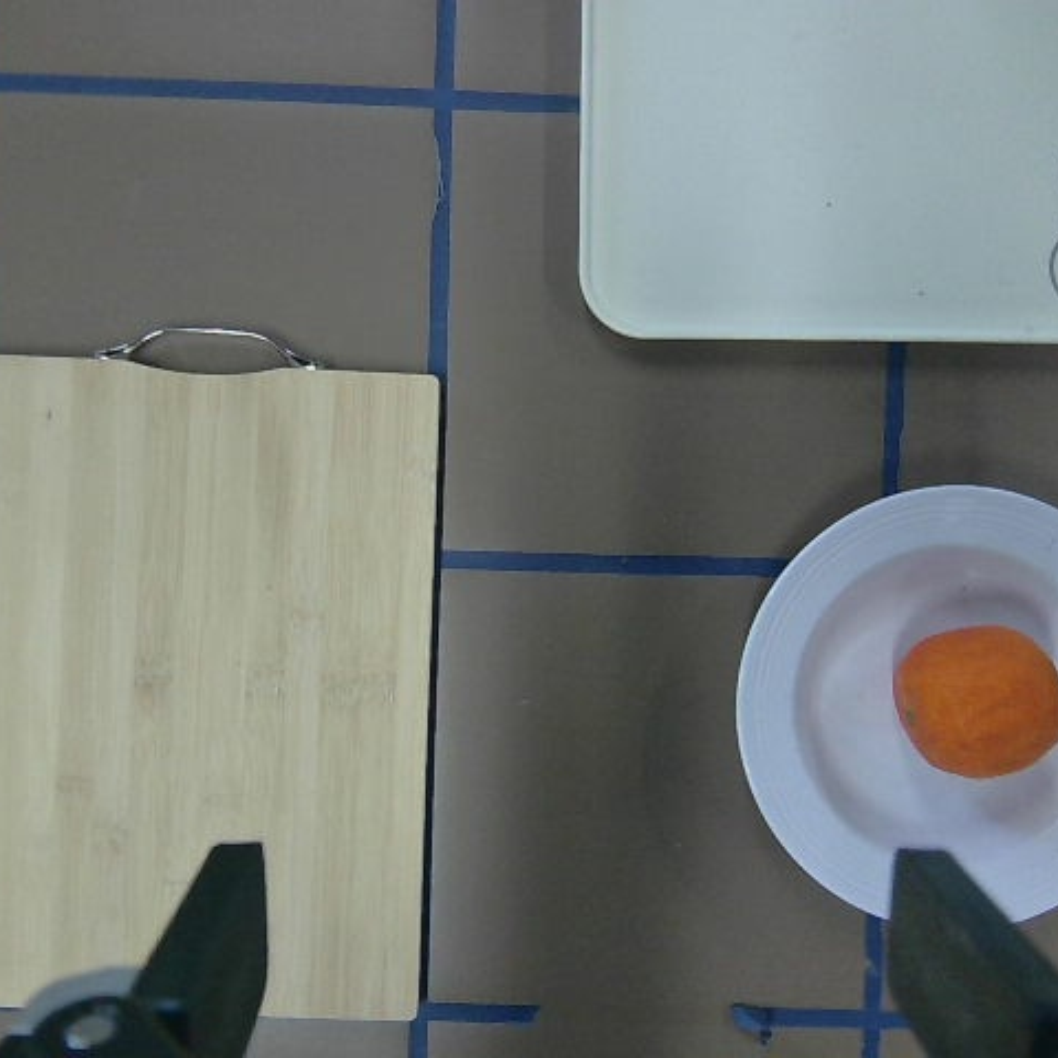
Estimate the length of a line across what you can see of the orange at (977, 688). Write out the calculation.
Actual span ≈ 7.0 cm
Edges: (963, 630), (999, 775)
Span in pixels = sqrt((999 - 963)^2 + (775 - 630)^2) = 149 px
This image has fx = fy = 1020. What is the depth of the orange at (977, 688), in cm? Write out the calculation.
Depth = focal length * actual span / span in pixels = 1020 * 7.0 / 149 = 47.9 cm
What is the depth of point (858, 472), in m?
0.537
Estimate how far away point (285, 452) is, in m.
0.525
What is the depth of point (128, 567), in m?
0.524
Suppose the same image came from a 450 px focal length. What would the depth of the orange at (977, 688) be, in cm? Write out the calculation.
Depth = focal length * actual span / span in pixels = 450 * 7.0 / 149 = 21.1 cm
